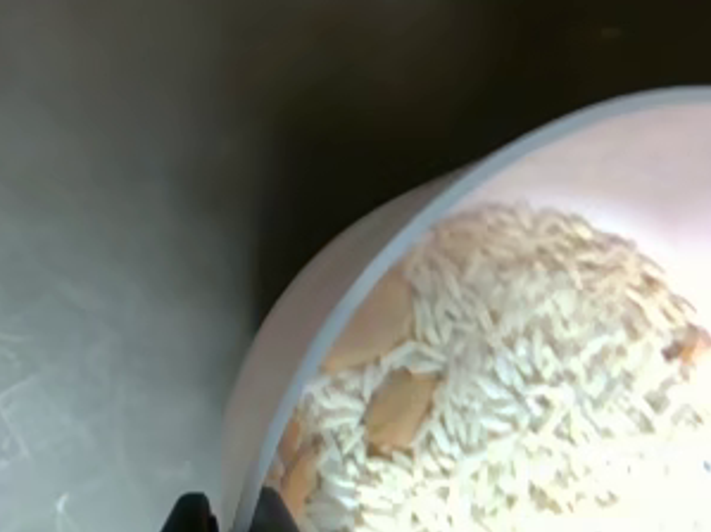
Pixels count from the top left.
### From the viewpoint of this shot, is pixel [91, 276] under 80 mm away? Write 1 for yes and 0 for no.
0

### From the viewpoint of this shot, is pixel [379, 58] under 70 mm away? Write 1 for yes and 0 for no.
0

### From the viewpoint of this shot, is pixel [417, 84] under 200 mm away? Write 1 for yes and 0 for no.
1

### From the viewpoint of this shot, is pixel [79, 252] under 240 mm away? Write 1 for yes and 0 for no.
1

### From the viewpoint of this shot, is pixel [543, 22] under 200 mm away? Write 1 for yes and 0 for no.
1

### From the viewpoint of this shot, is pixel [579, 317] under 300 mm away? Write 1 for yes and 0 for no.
1

